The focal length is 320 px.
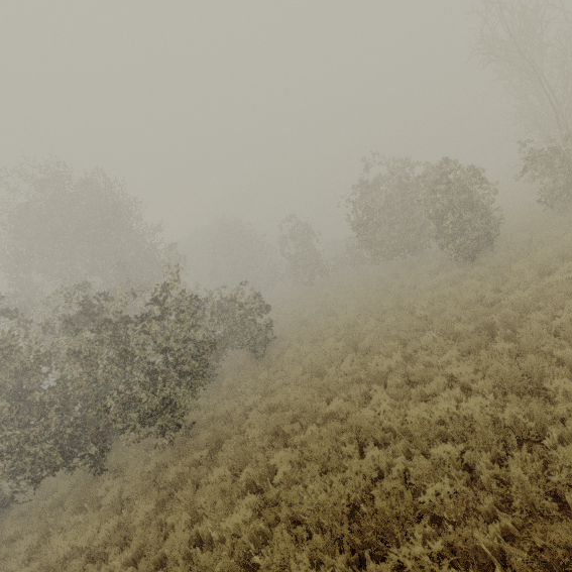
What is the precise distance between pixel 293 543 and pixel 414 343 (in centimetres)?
666

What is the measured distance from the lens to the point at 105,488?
32.4 feet

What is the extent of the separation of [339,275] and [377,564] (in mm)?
27536

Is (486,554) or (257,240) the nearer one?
(486,554)

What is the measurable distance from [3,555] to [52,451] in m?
3.25

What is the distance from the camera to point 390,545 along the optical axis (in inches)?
174

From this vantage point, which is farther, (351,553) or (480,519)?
(351,553)

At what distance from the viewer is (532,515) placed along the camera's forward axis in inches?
165

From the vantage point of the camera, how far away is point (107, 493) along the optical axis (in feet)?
31.5

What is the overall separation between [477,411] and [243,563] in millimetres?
4824

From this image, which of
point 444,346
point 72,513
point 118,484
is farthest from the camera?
point 72,513

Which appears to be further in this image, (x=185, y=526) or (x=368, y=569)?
(x=185, y=526)

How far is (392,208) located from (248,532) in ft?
63.1

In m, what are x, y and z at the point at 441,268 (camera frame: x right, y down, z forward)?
(7.30, -0.78, 15.54)

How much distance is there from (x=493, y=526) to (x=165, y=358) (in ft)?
29.6

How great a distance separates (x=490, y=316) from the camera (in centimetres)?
852

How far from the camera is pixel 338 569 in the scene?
4267 millimetres

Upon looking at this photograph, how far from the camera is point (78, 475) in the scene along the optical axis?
12.2 meters

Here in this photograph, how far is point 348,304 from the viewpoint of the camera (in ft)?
61.8

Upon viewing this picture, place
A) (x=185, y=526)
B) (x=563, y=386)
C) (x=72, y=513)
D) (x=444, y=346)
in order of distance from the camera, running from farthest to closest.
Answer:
(x=72, y=513) > (x=444, y=346) > (x=185, y=526) > (x=563, y=386)

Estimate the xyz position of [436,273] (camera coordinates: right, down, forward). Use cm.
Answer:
(738, -57, 1622)

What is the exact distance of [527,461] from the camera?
189 inches
